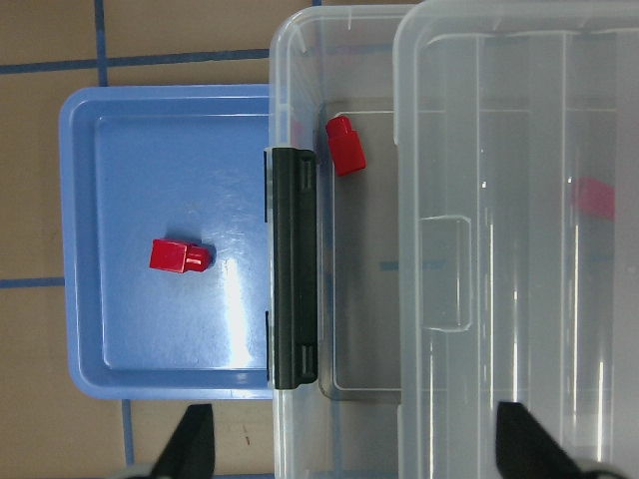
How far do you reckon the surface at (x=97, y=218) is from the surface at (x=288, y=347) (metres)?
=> 0.299
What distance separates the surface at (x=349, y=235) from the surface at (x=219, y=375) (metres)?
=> 0.212
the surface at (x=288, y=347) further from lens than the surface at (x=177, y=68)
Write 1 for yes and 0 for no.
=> 0
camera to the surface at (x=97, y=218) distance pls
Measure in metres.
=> 0.508
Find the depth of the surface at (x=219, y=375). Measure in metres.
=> 0.510
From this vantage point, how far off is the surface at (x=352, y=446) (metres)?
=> 0.515
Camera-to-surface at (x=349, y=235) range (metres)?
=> 0.502
